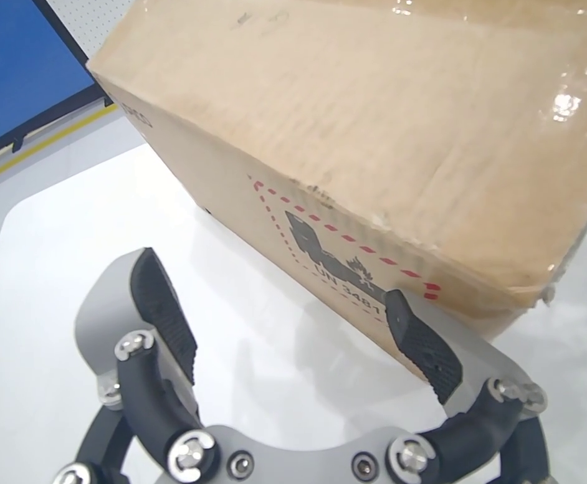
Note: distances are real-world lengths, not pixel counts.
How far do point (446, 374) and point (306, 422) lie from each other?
150 mm

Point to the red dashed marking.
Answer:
(343, 252)

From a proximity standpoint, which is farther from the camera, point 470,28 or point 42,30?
point 42,30

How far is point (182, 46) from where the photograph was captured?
178 millimetres

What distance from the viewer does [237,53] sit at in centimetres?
15.4

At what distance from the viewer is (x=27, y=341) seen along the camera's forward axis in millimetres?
308

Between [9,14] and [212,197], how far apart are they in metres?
2.280

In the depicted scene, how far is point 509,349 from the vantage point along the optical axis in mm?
196

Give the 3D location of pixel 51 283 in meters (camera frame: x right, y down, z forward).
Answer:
(-0.287, 0.049, 0.346)

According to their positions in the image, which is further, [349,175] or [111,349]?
[349,175]

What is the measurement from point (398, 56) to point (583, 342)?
0.737 feet

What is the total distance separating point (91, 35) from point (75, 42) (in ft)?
0.352

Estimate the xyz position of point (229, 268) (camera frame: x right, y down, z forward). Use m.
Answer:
(-0.063, 0.026, 0.294)

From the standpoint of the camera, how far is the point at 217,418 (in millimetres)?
219

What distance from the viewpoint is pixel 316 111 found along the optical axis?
12.2 centimetres

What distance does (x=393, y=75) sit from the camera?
11.5cm

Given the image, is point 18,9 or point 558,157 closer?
point 558,157

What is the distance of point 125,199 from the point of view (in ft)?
1.300
